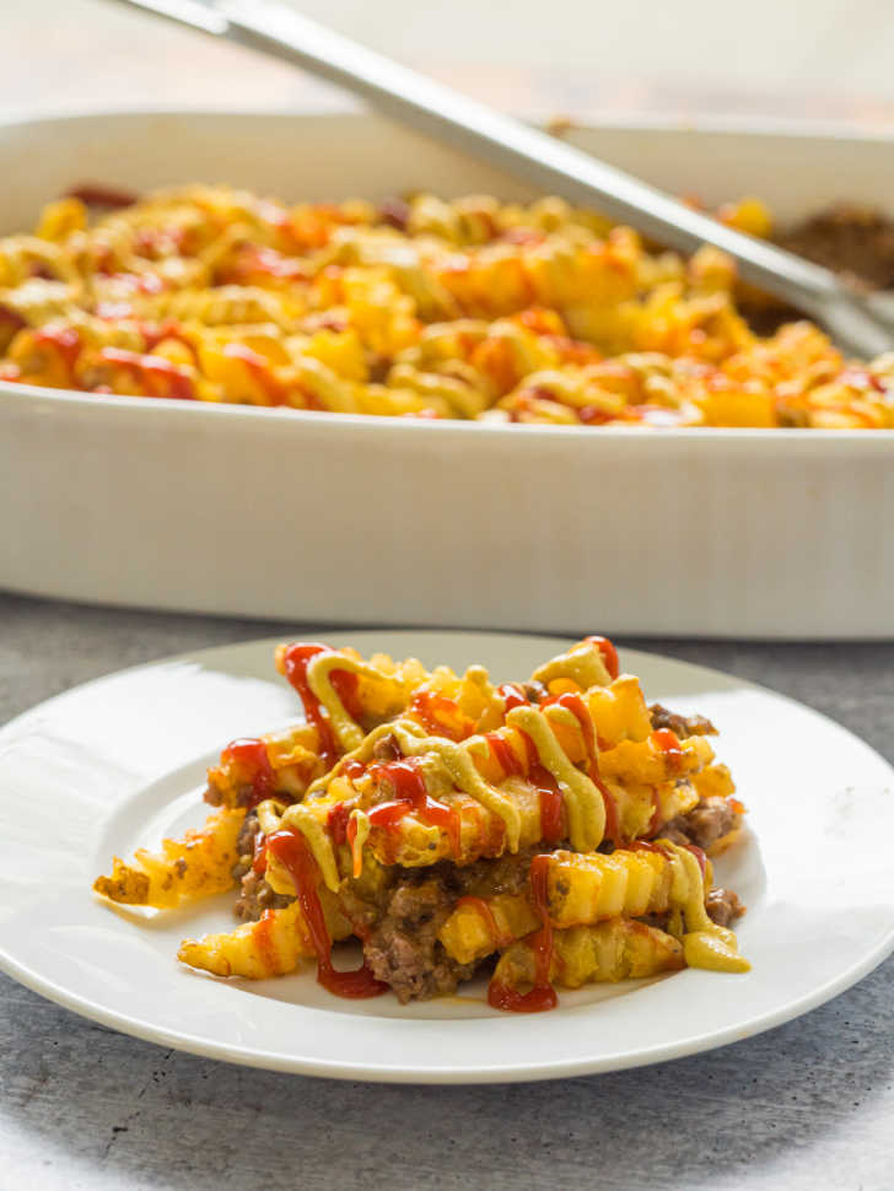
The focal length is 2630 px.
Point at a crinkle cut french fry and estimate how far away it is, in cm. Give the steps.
Position in the image: (566, 901)
Opposite edges: (439, 938), (669, 867)
Size in pixels = √((669 - 439)² + (938 - 867)²) = 241 px
Actual size ≈ 5.3 cm
Distance = focal length · actual size / size in pixels = 2630 · 5.3 / 241 = 57.8 cm
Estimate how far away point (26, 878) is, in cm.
60.9
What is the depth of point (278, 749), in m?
0.635
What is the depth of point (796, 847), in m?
0.635
